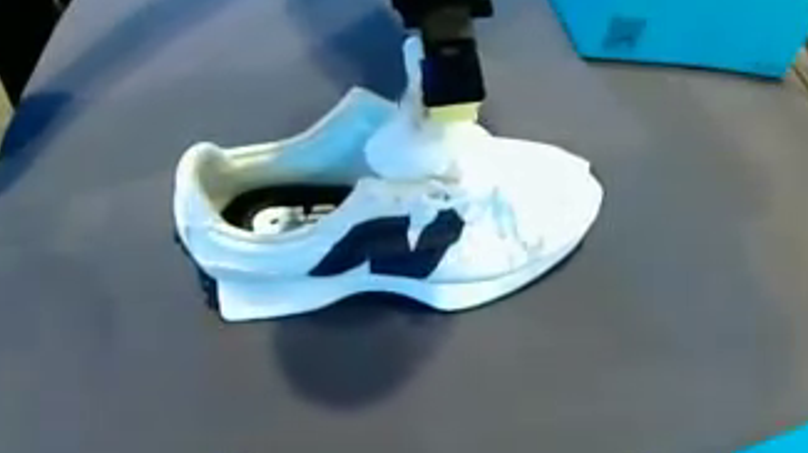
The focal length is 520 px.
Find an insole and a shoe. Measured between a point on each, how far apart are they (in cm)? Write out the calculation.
Insole: pixel (284, 207), depth ≈ 34.3 cm
Shoe: pixel (443, 215), depth ≈ 31.6 cm
Offset across the image ≈ 10.7 cm
Depth offset = 34.3 - 31.6 = 2.7 cm
Straight-line distance = √(offset across the image² + depth offset²) = √(10.7² + 2.7²) = 11.0 cm
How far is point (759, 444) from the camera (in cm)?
32.6
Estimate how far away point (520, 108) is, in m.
0.46
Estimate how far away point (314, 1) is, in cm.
52.2
